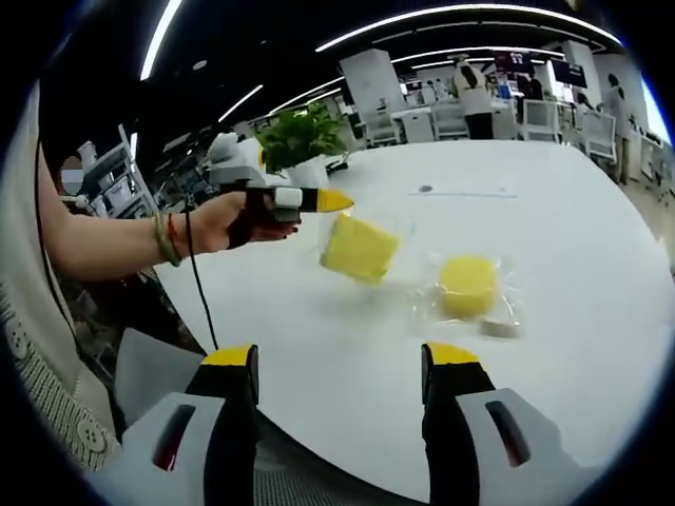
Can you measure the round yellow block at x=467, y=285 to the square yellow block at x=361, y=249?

Best guess: 5.6 inches.

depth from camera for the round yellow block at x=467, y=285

Around 9.3 inches.

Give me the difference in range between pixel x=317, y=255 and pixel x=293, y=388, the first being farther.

By about 9.1 inches.

